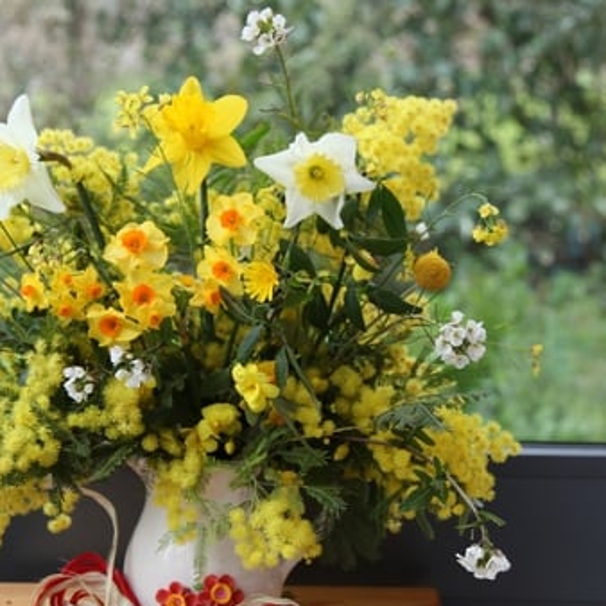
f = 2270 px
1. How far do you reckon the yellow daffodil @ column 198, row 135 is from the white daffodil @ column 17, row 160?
I get 0.4 feet.
